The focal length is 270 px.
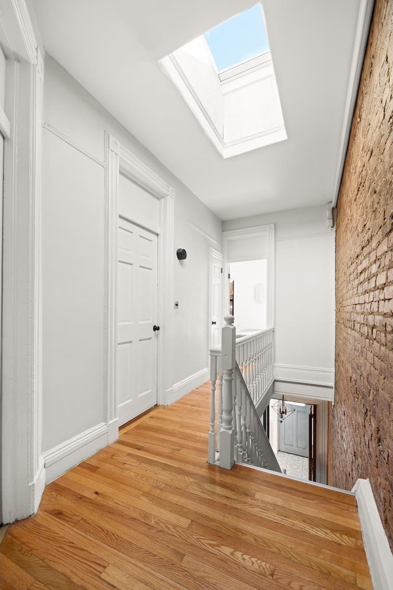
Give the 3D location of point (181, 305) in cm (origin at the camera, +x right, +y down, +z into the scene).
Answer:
(-19, 13, 343)

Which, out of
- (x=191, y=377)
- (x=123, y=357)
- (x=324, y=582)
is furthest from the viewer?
(x=191, y=377)

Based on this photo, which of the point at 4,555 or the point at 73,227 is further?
the point at 73,227

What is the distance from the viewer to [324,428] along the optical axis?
5.37 meters

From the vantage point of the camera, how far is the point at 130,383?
2.58m

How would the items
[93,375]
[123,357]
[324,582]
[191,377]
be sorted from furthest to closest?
[191,377]
[123,357]
[93,375]
[324,582]

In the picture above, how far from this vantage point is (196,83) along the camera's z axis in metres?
2.23

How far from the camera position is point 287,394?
4270 millimetres

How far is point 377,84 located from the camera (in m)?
1.27

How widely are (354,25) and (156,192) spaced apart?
1.99 metres

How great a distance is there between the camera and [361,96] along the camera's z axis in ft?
5.63

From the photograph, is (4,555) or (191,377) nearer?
(4,555)

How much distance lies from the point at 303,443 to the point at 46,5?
886 centimetres

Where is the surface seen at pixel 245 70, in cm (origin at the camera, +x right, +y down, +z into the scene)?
(46, -210, 255)

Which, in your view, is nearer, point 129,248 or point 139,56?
point 139,56

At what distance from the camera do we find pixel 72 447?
6.01ft

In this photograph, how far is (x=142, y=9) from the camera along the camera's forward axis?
1.48 metres

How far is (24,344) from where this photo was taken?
4.58 ft

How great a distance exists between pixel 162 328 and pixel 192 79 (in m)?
2.27

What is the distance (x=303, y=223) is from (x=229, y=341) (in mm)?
3172

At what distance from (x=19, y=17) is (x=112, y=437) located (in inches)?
102

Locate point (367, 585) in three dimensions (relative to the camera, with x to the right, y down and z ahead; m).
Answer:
(0.67, 1.14, 1.07)

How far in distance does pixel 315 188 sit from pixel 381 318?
9.89 feet
